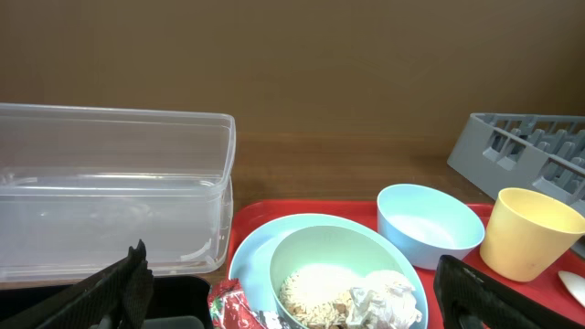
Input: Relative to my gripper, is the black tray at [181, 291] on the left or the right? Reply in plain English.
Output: The lateral correction needed for the black tray at [181, 291] is to the left.
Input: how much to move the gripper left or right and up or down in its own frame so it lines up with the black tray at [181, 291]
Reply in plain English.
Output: The sideways and vertical offset from the gripper's axis to the black tray at [181, 291] is 92 millimetres left and 130 millimetres down.
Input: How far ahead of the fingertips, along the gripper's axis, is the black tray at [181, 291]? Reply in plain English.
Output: To be level with the black tray at [181, 291], the gripper must still advance 102 millimetres.
